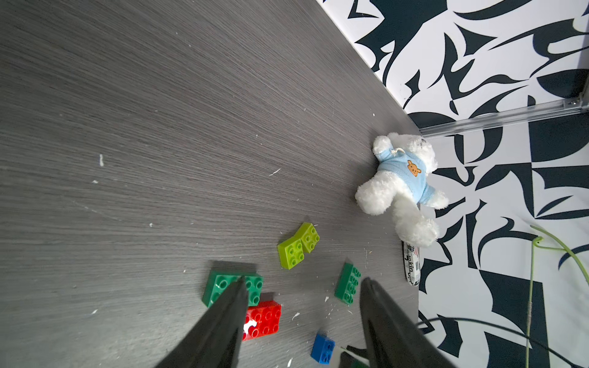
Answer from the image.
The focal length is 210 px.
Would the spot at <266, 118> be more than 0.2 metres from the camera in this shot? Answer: yes
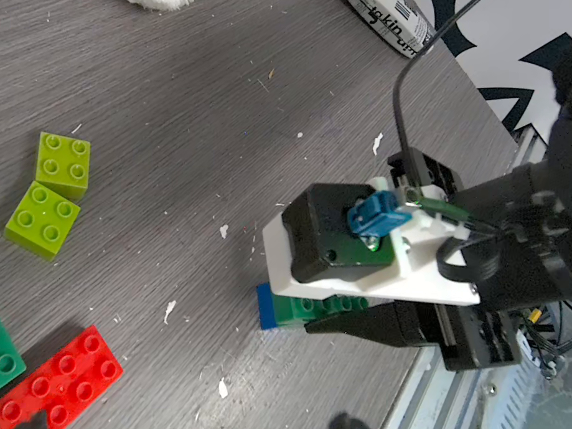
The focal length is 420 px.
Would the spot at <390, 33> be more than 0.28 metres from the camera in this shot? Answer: yes
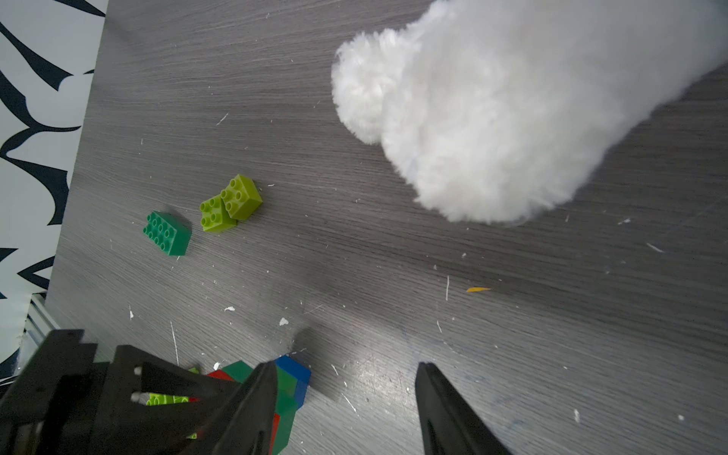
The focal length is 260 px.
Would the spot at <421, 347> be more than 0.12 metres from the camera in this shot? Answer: yes
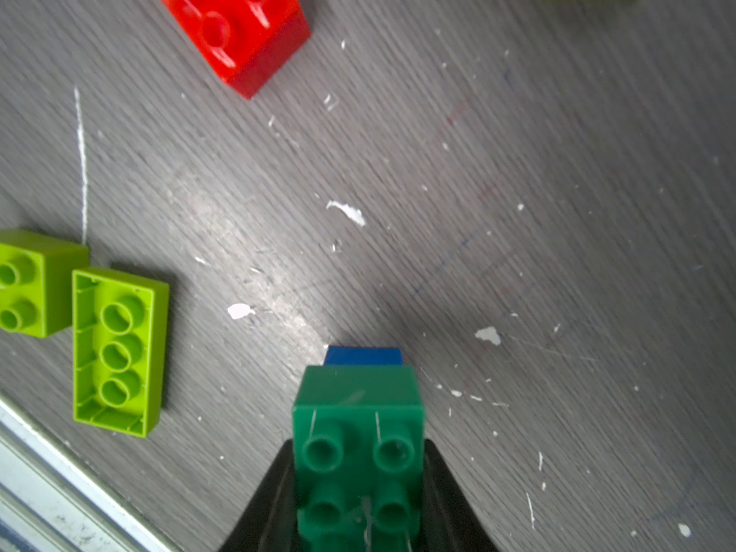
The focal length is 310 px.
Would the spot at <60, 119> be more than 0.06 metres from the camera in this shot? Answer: yes
